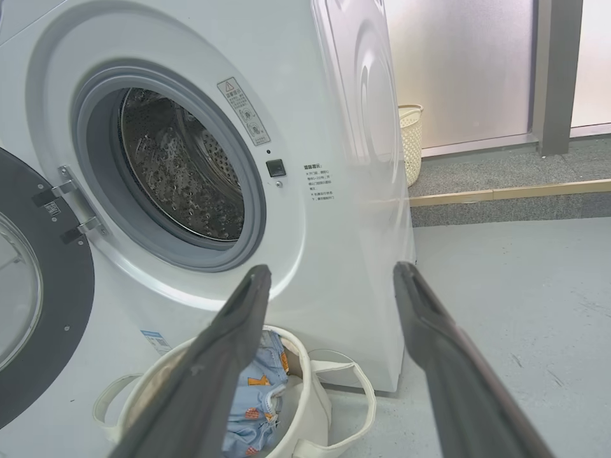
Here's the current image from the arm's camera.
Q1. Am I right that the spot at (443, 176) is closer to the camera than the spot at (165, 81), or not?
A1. No.

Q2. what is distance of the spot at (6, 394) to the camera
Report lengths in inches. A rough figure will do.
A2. 19in.

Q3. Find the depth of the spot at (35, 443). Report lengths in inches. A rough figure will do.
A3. 30in.

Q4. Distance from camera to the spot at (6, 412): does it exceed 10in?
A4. Yes.

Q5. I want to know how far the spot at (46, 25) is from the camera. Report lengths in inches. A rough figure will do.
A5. 16in.

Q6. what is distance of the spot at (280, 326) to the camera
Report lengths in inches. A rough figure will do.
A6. 22in.

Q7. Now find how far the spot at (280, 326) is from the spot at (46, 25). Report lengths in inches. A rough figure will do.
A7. 21in.

